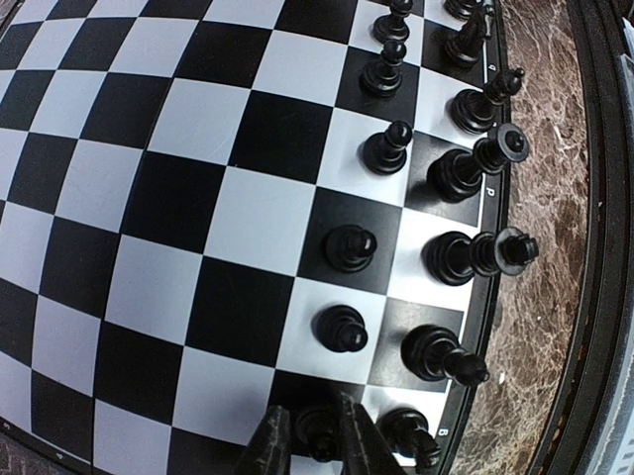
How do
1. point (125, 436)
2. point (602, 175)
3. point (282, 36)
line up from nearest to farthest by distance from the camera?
1. point (125, 436)
2. point (282, 36)
3. point (602, 175)

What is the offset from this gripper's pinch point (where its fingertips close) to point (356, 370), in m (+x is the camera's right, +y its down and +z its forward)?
(0.013, -0.009, 0.016)

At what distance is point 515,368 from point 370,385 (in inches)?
3.08

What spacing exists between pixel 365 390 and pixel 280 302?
0.042 m

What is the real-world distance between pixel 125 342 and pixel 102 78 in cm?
10.6

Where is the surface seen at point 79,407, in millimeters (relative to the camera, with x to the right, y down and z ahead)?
(-88, 65, 99)

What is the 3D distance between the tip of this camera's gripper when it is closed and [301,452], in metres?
0.025

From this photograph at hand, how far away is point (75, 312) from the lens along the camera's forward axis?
0.103 m

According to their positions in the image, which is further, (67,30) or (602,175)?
(602,175)

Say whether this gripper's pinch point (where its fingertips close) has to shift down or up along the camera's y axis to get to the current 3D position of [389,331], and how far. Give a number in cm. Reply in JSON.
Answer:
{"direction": "up", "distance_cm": 2.2}

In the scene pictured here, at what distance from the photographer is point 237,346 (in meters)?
0.107

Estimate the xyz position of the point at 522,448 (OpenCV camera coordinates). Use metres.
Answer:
(0.108, 0.106, 0.125)

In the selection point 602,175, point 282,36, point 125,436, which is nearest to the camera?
point 125,436

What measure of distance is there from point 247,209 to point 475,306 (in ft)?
0.293

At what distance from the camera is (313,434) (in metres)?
0.096

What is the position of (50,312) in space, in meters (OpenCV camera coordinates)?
(-0.099, 0.028, 0.102)

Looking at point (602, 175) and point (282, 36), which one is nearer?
point (282, 36)

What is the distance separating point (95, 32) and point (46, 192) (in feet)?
0.257

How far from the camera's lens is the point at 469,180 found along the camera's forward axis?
0.355ft

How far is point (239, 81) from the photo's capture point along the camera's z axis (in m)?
0.117

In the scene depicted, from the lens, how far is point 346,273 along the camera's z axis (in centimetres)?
11.2

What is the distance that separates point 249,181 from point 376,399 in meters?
0.087

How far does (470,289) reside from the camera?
0.377ft

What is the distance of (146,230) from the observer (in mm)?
108

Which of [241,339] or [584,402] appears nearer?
[241,339]

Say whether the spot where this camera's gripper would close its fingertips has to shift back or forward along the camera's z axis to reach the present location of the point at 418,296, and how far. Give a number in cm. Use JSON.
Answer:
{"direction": "forward", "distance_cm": 2.1}

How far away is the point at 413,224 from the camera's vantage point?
116 mm
